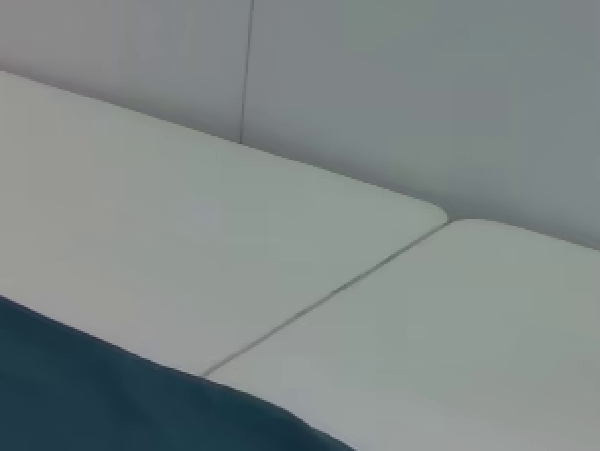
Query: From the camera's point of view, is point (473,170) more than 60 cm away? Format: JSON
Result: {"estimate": true}
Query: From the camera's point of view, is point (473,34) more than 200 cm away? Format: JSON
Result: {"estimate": false}
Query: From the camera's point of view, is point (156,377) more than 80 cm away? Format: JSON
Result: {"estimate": false}
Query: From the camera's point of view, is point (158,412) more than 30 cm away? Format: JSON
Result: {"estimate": true}
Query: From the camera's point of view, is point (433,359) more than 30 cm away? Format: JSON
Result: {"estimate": true}
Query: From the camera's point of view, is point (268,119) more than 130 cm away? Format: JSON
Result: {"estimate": false}
